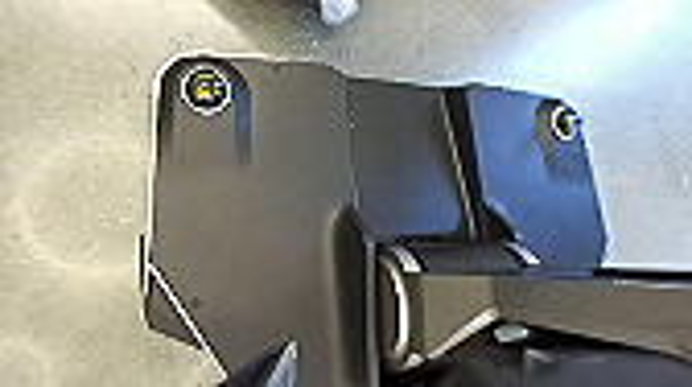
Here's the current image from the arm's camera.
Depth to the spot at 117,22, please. 68.1 centimeters, roughly.
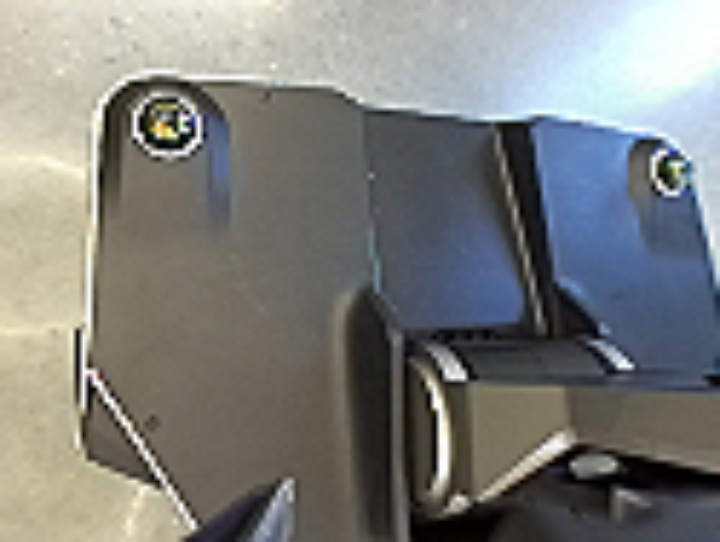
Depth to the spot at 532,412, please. 31.5 centimeters, roughly.
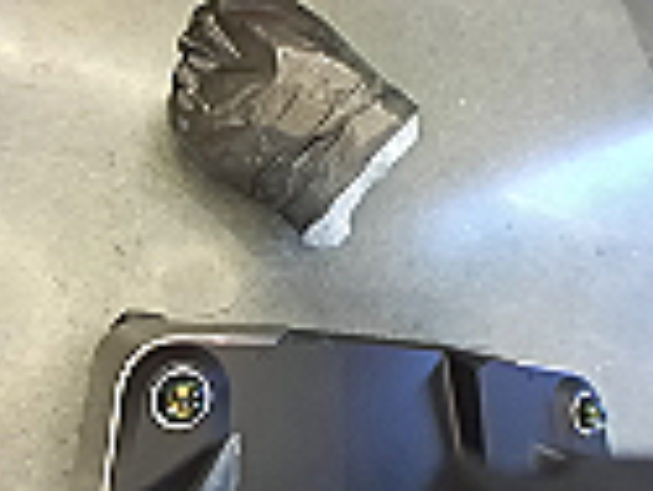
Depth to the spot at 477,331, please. 102.1 centimeters, roughly.
